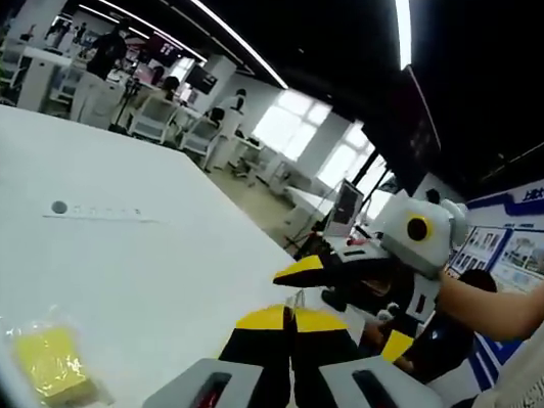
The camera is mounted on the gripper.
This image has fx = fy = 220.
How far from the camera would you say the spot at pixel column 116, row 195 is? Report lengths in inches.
17.8 inches
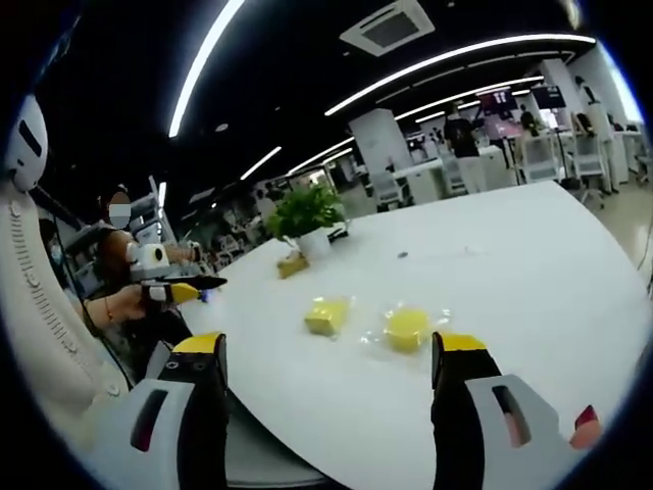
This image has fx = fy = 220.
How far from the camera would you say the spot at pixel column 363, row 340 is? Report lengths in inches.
15.4 inches
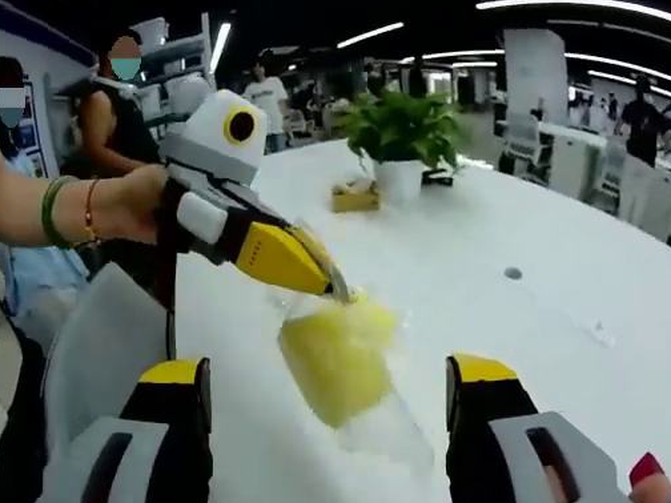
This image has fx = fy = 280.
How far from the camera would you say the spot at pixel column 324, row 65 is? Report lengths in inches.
187.2 inches
